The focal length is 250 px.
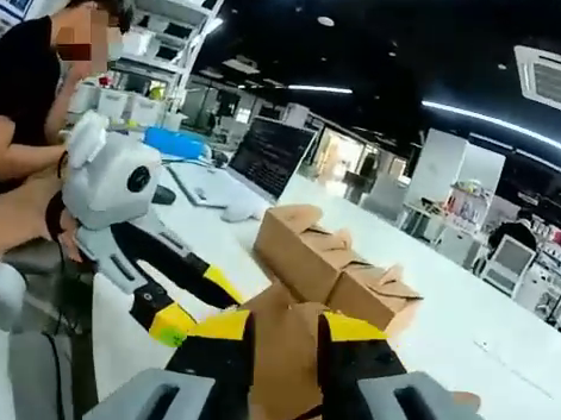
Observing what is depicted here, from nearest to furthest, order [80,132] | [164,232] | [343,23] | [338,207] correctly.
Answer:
[80,132]
[164,232]
[338,207]
[343,23]

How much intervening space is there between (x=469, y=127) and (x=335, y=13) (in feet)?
11.38

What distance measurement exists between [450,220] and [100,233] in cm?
360.6

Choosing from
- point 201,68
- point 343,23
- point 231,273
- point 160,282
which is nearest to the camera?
point 160,282

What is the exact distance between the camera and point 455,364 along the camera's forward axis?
277 mm

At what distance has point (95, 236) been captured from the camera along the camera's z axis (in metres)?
0.15

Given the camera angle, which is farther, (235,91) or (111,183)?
(235,91)

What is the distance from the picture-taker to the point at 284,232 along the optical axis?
41.3 centimetres

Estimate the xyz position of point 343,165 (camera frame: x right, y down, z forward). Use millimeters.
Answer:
(1377, -956, 5300)

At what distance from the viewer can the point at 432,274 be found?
2.212 ft

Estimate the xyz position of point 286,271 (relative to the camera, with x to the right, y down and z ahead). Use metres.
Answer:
(0.009, 0.100, 0.398)

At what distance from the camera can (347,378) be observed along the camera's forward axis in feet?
0.20

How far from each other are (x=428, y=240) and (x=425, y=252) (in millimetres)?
4329

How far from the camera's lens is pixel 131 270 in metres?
0.15

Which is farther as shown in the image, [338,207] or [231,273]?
[338,207]

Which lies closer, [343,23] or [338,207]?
[338,207]

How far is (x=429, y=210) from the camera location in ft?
10.56

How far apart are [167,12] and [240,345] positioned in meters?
2.56

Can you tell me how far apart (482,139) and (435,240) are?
2.38m

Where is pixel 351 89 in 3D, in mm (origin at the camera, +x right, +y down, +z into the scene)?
(1473, -2472, 4604)

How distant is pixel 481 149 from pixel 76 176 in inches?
178.55

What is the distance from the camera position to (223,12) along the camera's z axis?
2976 millimetres

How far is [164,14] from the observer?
163.0 cm
